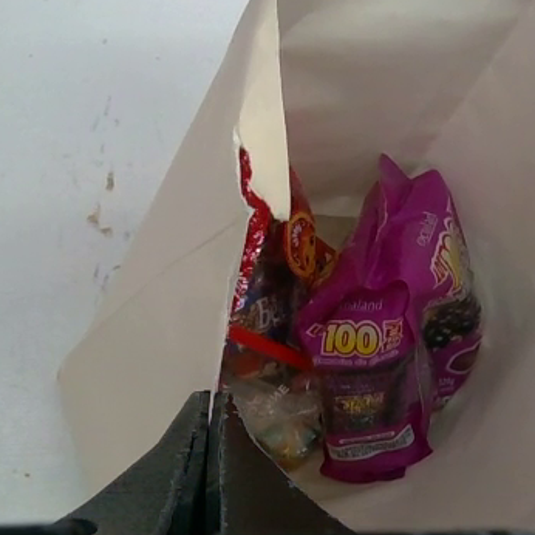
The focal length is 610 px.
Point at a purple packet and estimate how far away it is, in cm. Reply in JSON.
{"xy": [388, 330], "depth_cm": 33.2}
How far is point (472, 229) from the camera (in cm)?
34.9
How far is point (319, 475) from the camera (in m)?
0.399
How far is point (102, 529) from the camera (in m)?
0.071
